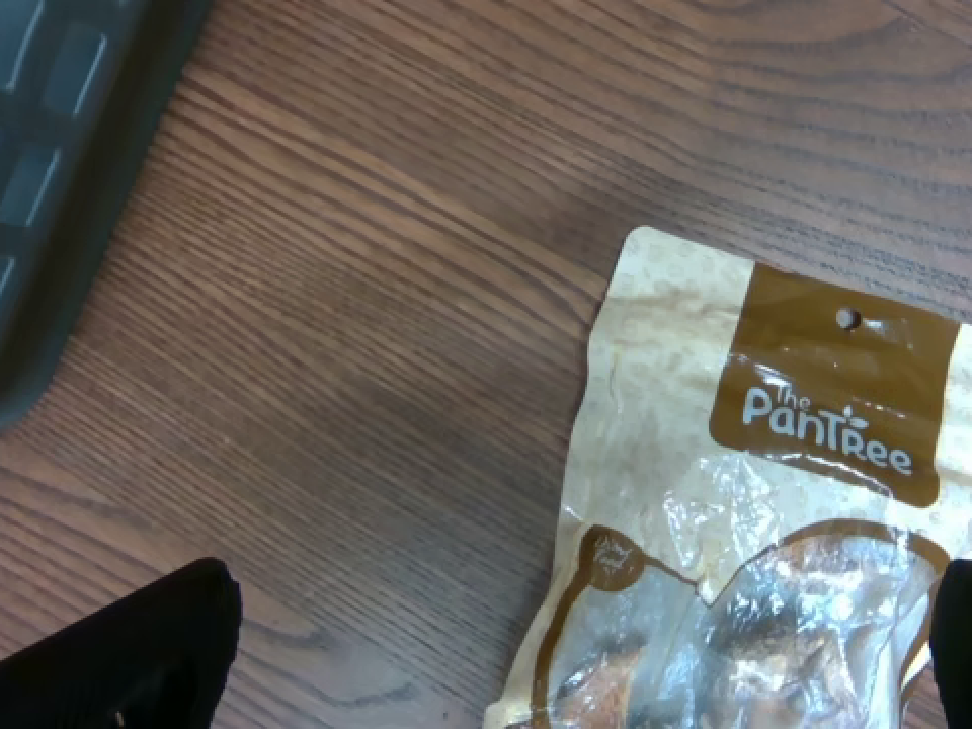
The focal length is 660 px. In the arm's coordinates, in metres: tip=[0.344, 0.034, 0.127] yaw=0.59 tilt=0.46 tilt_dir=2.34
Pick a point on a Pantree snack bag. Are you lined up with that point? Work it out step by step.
Pantree snack bag: at (837, 408)
Where the gripper would land: (604, 468)
Offset right in the image ≈ 0.072 m
Offset up in the image ≈ 0.021 m
Image right, in the arm's axes = (cos(yaw), sin(yaw)) = (cos(0.59), sin(0.59)) = (0.831, 0.556)
Image up, in the arm's axes = (-sin(yaw), cos(yaw)) = (-0.556, 0.831)
Move = offset right · image right + offset up · image up = 0.072 · (0.831, 0.556) + 0.021 · (-0.556, 0.831) = (0.048, 0.057) m
Target = tip + move = (0.344, 0.034) + (0.048, 0.057) = (0.392, 0.091) m
Distance to move = √(0.048² + 0.057²) = 0.075 m
Lined up (within 0.02 m)? 0.075 ≥ 0.02, so no
